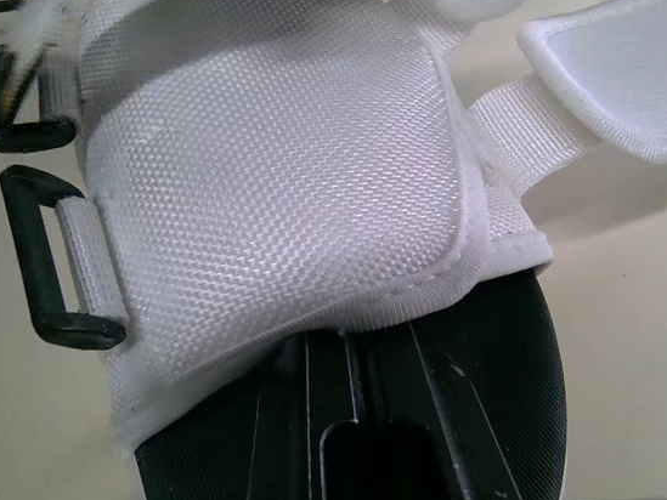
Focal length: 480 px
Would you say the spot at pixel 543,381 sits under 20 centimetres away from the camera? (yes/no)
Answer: Yes
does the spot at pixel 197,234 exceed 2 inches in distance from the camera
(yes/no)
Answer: Yes
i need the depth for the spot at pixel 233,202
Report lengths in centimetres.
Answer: 7.8 centimetres, roughly.
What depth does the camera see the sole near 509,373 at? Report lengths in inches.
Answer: Approximately 3.7 inches.
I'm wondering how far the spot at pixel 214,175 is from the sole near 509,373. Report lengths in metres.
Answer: Looks like 0.068 metres.
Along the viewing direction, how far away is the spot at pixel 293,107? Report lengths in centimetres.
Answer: Close to 8.6 centimetres.
